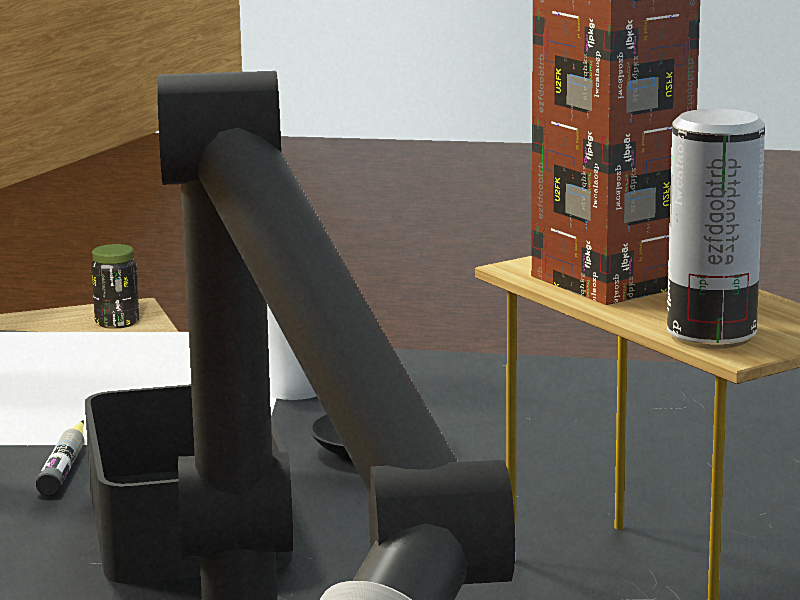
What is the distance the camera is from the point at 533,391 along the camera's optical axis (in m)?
1.71

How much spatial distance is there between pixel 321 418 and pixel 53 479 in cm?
22.6

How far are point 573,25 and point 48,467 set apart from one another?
555 millimetres

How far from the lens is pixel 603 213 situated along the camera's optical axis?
123.9 cm

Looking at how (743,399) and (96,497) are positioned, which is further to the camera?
(743,399)

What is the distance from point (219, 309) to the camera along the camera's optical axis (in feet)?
3.73

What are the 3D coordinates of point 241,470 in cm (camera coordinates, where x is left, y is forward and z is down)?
(9.4, 117.6, 10.1)

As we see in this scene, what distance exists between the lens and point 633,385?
1.72 meters

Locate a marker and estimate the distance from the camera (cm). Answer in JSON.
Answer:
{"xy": [61, 460], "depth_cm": 153.0}

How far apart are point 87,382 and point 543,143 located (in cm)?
62.3

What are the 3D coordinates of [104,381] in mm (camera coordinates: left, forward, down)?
(260, 1753, 72)

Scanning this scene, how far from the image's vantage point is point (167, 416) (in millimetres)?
1530

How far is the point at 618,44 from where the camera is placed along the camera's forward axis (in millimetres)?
1208

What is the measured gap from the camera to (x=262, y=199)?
3.501 ft

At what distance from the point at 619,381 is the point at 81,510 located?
412mm

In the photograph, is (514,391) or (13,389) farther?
(13,389)

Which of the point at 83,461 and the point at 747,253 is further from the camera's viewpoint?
the point at 83,461

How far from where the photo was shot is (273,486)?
3.886ft
